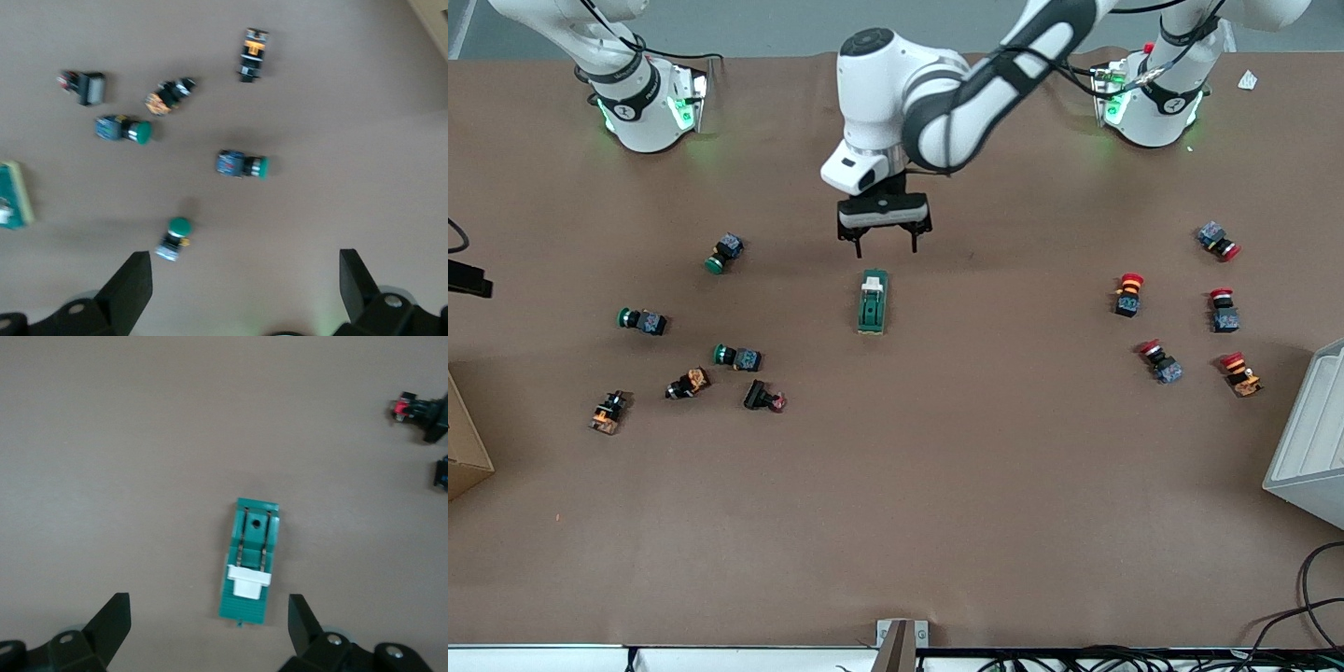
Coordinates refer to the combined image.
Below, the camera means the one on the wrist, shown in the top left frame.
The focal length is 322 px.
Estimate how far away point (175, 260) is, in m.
0.61
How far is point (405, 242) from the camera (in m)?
0.57
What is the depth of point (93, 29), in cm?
47.8
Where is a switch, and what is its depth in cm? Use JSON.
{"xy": [13, 194], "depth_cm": 55.5}
